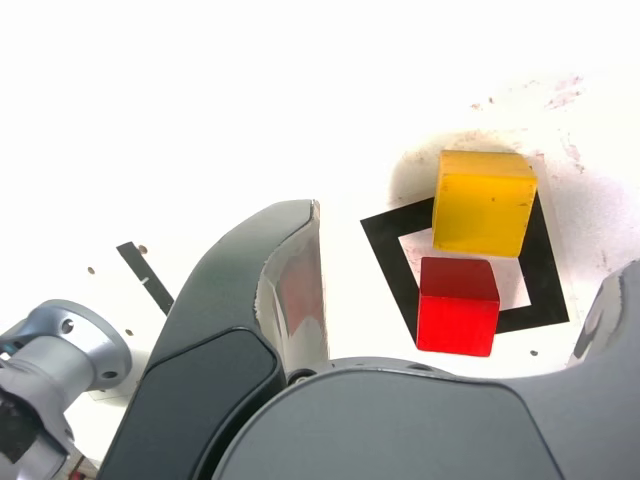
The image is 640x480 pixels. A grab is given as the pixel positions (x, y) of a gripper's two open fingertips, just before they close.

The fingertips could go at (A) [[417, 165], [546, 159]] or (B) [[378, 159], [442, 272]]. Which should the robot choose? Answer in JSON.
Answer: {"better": "A", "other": "slips"}

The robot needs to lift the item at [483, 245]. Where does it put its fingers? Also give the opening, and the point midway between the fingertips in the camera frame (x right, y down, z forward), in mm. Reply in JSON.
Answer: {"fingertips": [[413, 188], [539, 198]], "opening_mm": 64, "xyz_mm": [84, -25, 207]}

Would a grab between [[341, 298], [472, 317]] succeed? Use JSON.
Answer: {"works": false, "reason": "finger_hits_object"}

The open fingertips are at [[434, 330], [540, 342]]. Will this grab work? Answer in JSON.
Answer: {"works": false, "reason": "finger_hits_object"}

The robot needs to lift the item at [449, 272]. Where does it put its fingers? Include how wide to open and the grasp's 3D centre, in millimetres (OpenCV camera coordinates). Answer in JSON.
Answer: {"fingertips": [[400, 290], [508, 300]], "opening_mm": 63, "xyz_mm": [82, 33, 236]}

